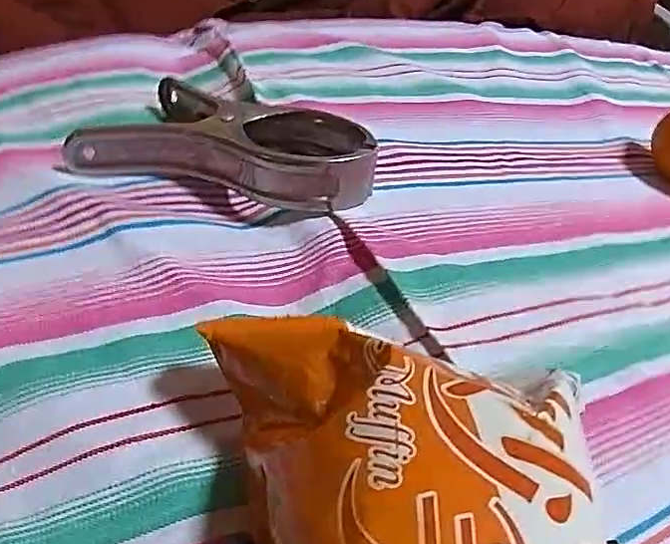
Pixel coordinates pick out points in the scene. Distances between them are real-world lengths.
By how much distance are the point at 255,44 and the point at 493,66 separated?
14.0 cm

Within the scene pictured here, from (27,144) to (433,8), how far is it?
0.504 metres

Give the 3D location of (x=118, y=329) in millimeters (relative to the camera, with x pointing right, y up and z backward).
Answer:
(-61, -14, -164)

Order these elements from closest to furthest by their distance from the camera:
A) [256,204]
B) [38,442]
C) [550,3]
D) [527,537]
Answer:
1. [527,537]
2. [38,442]
3. [256,204]
4. [550,3]

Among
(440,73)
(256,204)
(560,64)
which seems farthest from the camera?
(560,64)

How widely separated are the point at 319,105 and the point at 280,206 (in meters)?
0.081

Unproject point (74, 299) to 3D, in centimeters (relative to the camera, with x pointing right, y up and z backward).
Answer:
(-7.7, -0.5, -16.9)

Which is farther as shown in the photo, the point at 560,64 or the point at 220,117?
the point at 560,64

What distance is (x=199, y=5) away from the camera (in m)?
0.681

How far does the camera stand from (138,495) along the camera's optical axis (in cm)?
12.9

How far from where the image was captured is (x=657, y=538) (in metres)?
0.130

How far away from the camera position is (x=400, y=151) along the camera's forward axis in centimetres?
25.1

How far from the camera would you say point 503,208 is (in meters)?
0.232

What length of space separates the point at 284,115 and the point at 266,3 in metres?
0.566

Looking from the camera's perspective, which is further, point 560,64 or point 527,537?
point 560,64

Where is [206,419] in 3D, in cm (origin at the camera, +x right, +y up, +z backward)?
(-3.2, -3.5, -14.6)

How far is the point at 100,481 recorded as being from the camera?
130mm

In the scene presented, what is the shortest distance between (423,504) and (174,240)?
0.444ft

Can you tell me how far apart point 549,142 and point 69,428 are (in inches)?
9.83

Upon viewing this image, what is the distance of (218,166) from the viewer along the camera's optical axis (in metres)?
0.212

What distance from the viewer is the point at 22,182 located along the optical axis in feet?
0.684

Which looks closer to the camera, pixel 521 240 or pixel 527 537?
pixel 527 537

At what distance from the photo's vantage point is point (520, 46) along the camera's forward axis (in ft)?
1.284
